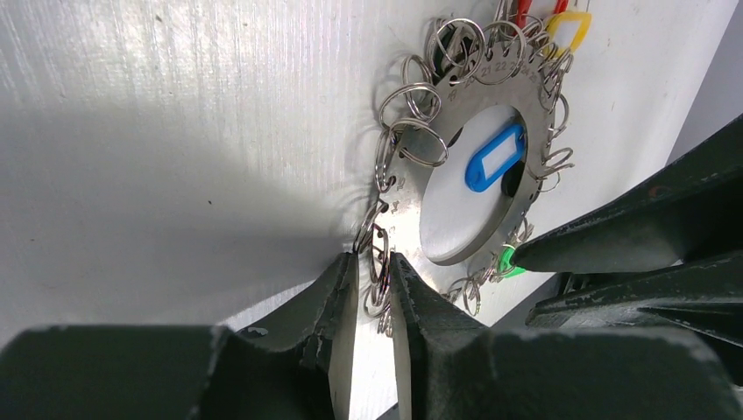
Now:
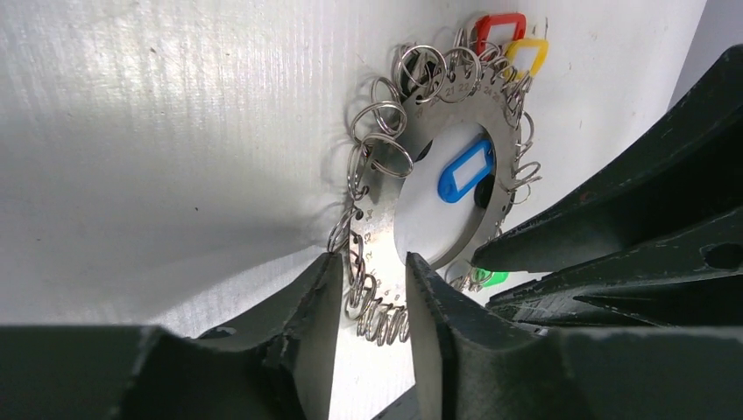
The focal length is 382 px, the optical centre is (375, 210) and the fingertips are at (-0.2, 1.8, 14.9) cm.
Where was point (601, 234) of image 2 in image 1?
[665, 235]
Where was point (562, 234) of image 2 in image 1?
[620, 233]
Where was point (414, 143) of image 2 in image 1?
[446, 128]
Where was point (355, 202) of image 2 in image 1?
[381, 194]
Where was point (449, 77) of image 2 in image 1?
[487, 55]
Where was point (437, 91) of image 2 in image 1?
[473, 71]
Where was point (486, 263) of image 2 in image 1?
[528, 262]
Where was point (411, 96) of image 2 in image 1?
[445, 77]
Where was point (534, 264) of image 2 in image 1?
[582, 265]
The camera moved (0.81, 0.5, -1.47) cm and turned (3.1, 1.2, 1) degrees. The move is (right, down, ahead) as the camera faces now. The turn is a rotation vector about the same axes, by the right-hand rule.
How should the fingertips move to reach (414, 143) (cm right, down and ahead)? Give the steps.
Same point in image 1: (446, 128)
Lens distortion: small
Without the rotation = (446, 128) rotated by (-3.1, -1.2, -1) degrees = (436, 149)
Parallax in x = 436 − 414 = 22 px
Pixels from centre = 436 − 375 = 61 px
Depth = (focal length × move right − pixels from centre × move ahead) / parallax = (382 × 0.81 − 61 × (-1.47)) / 22 = (309.42 − (-89.67)) / 22 = 399.09 / 22 = 18.1 cm
Right of the camera = (x − centre x) × depth / focal length = (414 − 375) × 18.1 / 382 = 1.8 cm
Down from the camera = (y − centre y) × depth / focal length = (143 − 210) × 18.1 / 382 = -3.2 cm
From the fingertips = (right, down, depth) − fingertips = (1.8, -3.2, 18.1) − (-0.2, 1.8, 14.9) = (2.0, -5.0, 3.2) cm
Between the fingers? no
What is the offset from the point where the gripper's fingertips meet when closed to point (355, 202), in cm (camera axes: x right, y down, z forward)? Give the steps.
Same point in image 1: (381, 194)
Lens distortion: small
Without the rotation = (381, 194) rotated by (-3.1, -1.2, -1) degrees = (373, 215)
Parallax in x = 373 − 355 = 18 px
Pixels from centre = 373 − 375 = -2 px
Depth = (focal length × move right − pixels from centre × move ahead) / parallax = (382 × 0.81 − (-2) × (-1.47)) / 18 = (309.42 − 2.94) / 18 = 306.48 / 18 = 17.0 cm
Right of the camera = (x − centre x) × depth / focal length = (355 − 375) × 17.0 / 382 = -0.9 cm
Down from the camera = (y − centre y) × depth / focal length = (202 − 210) × 17.0 / 382 = -0.4 cm
From the fingertips = (right, down, depth) − fingertips = (-0.9, -0.4, 17.0) − (-0.2, 1.8, 14.9) = (-0.7, -2.2, 2.1) cm
Between the fingers? no
